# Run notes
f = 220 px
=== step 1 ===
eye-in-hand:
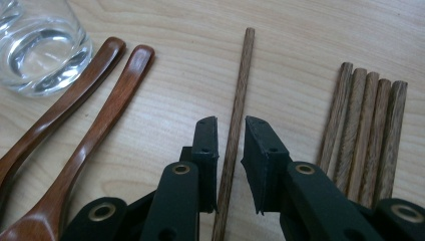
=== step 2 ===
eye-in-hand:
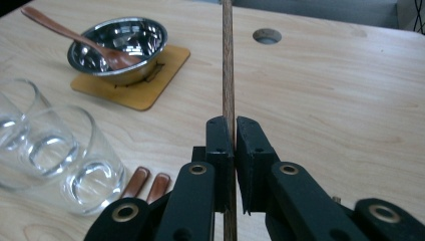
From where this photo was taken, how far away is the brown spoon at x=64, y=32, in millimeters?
298 millimeters
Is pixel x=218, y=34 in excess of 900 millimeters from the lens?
no
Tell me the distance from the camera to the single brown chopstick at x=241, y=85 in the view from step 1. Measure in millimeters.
144 millimeters
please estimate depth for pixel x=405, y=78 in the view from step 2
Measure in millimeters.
299 millimeters
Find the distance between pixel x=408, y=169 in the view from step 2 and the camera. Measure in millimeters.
222 millimeters
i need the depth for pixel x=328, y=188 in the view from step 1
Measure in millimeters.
60 millimeters
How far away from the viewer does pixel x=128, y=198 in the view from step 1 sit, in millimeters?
119 millimeters
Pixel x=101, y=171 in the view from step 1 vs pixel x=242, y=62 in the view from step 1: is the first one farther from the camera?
no
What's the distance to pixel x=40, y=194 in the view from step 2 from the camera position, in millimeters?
149 millimeters
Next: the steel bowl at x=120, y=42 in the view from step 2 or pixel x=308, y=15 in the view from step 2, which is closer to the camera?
the steel bowl at x=120, y=42 in the view from step 2
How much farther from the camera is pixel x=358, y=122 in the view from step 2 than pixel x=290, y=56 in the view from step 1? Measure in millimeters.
105 millimeters
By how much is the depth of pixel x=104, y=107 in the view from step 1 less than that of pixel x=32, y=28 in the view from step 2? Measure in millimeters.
296 millimeters
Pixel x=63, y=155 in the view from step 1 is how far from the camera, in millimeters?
130 millimeters
